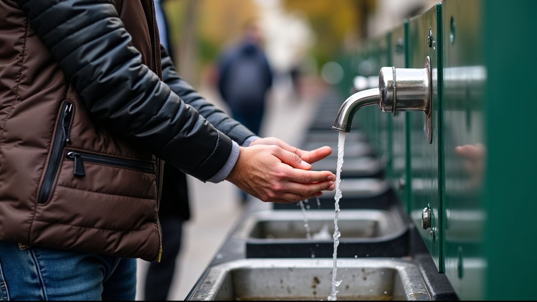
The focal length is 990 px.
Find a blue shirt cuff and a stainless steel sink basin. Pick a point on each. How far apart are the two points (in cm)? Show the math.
Blue shirt cuff: at (227, 165), depth ≈ 158.9 cm
Stainless steel sink basin: at (311, 280), depth ≈ 190.8 cm
Difference across the image ≈ 27.0 cm
Depth difference = 190.8 - 158.9 = 31.9 cm
Distance = √(difference across the image² + depth difference²) = √(27.0² + 31.9²) = 41.8 cm
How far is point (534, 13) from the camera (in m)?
1.206
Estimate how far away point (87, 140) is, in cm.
148.7
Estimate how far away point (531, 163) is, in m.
1.230
